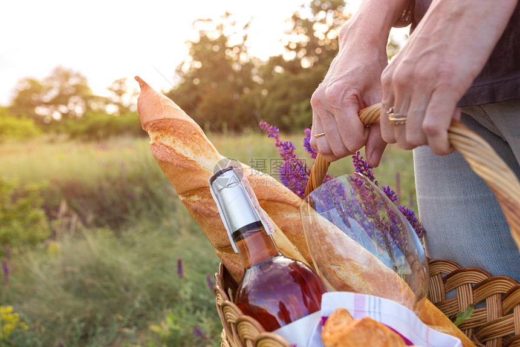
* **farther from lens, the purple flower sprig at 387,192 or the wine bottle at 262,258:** The purple flower sprig.
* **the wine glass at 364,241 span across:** 10.6 centimetres.
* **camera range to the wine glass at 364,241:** 45.4 centimetres.
